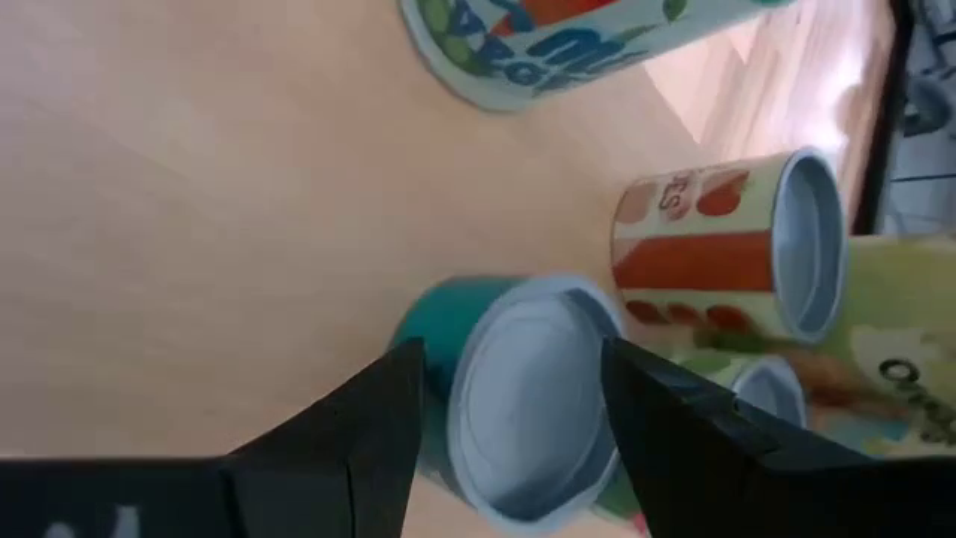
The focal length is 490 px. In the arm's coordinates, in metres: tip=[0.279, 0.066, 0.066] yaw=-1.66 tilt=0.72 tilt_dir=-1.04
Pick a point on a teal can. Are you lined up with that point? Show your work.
Teal can: pixel (522, 411)
Spot straight below the gripper: (492, 349)
Offset right in the picture: about 0.009 m
Offset up in the picture: about -0.016 m
Picture right, in the arm's axes = (cos(yaw), sin(yaw)) = (cos(-1.66), sin(-1.66)) = (-0.089, -0.996)
Picture up, in the arm's axes = (-sin(yaw), cos(yaw)) = (0.996, -0.089)
Move = offset right * picture right + offset up * picture up = 0.009 * (-0.089, -0.996) + (-0.016) * (0.996, -0.089) = (-0.017, -0.008) m
New position = tip + move = (0.279, 0.066) + (-0.017, -0.008) = (0.262, 0.058) m
Length of the move = sqrt((-0.017)^2 + (-0.008)^2) = 0.019 m
Lined up (within 0.02 m)? 0.019 < 0.02, so yes
